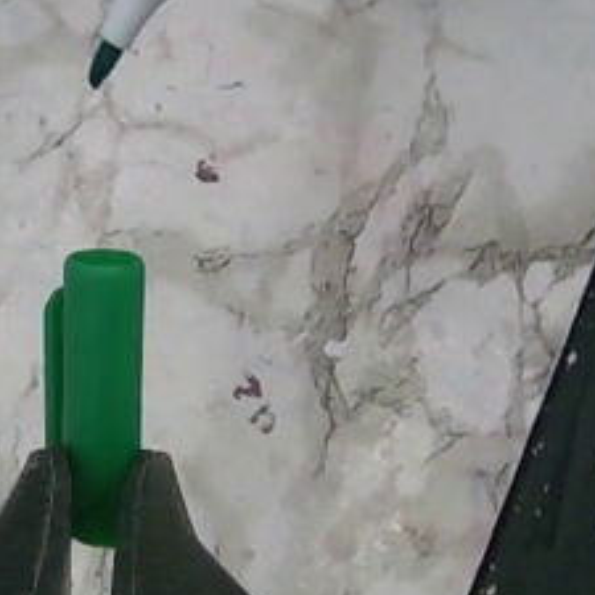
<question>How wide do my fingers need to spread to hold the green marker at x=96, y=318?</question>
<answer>0.014 metres</answer>
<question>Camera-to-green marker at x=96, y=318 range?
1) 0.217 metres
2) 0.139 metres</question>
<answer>2)</answer>
